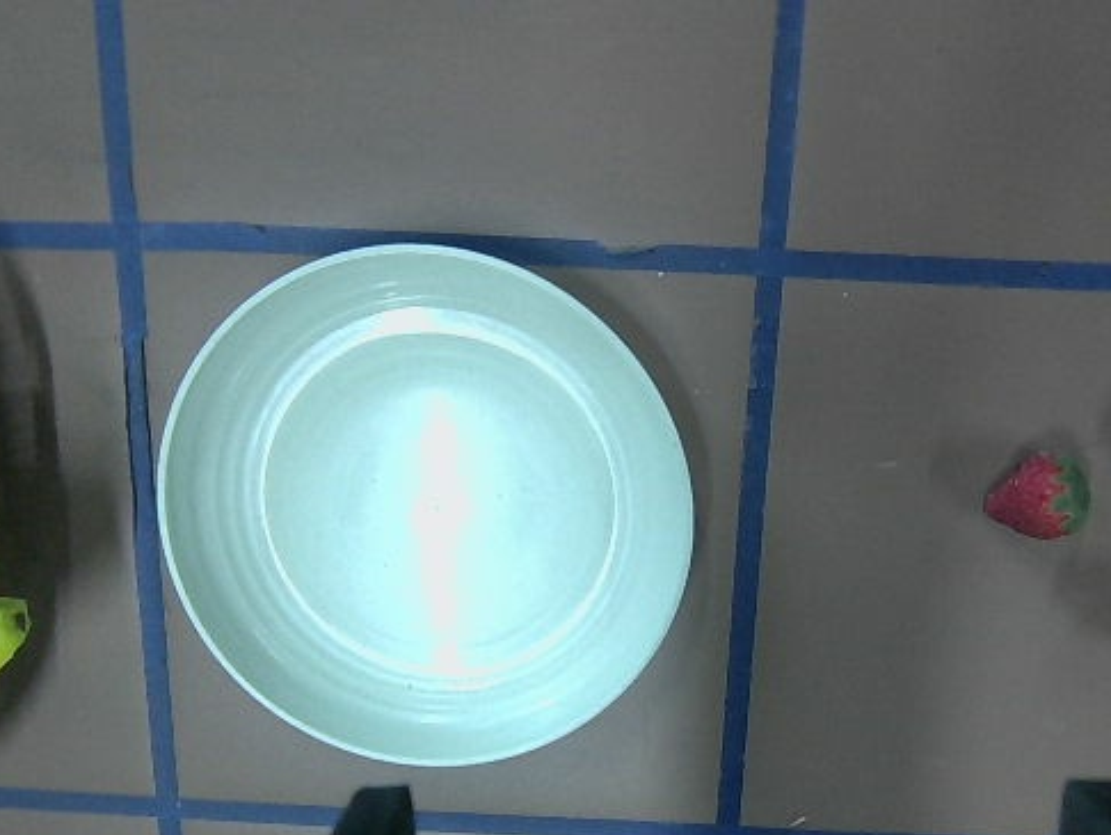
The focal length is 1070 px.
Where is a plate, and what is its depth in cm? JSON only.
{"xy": [424, 481], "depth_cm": 41.1}
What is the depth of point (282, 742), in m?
0.448
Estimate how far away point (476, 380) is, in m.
0.399
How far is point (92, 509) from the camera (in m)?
0.423
